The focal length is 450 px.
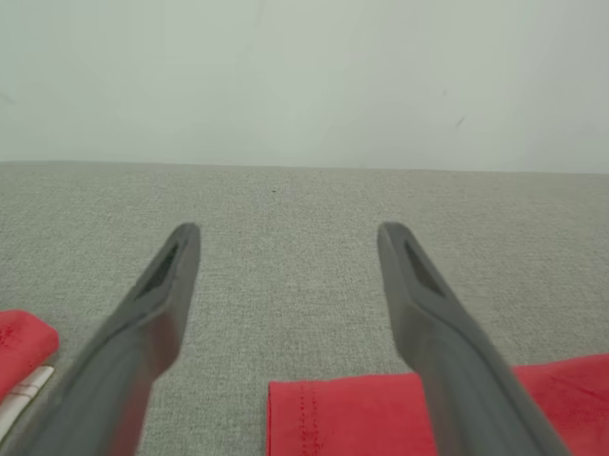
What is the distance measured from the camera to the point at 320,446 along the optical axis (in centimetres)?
17.5

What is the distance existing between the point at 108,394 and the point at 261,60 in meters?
0.47

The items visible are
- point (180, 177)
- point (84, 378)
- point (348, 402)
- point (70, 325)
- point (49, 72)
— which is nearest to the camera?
point (84, 378)

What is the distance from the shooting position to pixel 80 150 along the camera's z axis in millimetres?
521

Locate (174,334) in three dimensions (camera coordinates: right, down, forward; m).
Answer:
(-0.024, 0.020, 0.083)

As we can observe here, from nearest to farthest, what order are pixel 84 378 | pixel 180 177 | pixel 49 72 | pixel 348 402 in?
pixel 84 378 < pixel 348 402 < pixel 180 177 < pixel 49 72

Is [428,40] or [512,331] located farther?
[428,40]

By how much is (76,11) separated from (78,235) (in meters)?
0.30

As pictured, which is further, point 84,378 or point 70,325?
point 70,325

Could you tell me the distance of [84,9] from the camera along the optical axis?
44.3cm

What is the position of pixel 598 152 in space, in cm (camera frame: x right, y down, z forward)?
(38.0, -9.8, 59.1)

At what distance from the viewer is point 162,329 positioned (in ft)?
0.26

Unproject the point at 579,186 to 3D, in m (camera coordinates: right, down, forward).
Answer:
(0.241, -0.037, 0.404)

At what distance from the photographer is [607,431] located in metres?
0.18

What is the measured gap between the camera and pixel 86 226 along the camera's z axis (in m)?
0.29

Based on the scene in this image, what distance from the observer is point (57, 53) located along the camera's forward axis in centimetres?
46.3

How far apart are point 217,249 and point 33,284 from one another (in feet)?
0.34

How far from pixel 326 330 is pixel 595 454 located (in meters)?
0.12

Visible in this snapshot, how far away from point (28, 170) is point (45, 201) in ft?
0.24

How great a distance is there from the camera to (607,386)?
0.20m

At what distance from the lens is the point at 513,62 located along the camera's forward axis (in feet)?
1.70

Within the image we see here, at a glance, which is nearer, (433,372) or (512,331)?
(433,372)

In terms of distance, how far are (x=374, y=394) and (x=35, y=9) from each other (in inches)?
19.63
